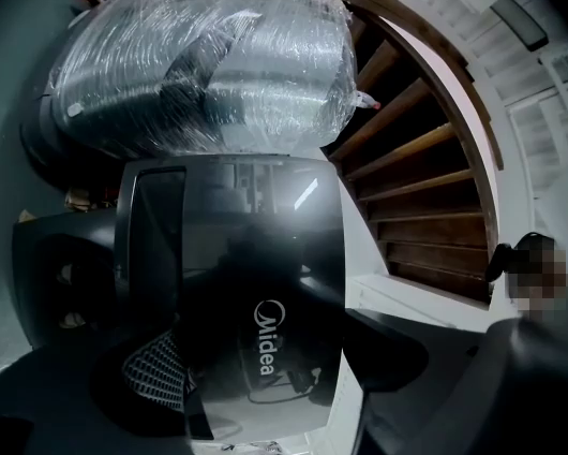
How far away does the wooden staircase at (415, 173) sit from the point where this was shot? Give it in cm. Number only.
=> 96.8
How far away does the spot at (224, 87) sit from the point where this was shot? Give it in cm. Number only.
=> 29.6
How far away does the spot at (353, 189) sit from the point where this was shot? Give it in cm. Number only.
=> 168.7
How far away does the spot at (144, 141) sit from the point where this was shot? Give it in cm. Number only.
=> 35.0
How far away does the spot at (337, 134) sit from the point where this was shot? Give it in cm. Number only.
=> 49.9
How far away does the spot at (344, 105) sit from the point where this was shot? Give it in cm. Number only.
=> 37.6
